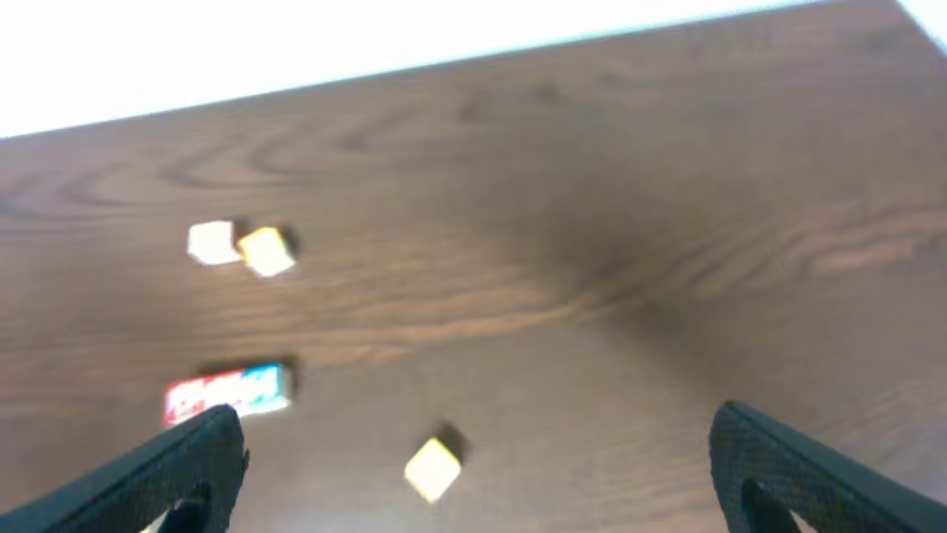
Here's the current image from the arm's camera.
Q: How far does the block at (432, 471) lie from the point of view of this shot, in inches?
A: 14.0
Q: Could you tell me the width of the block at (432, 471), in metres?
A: 0.036
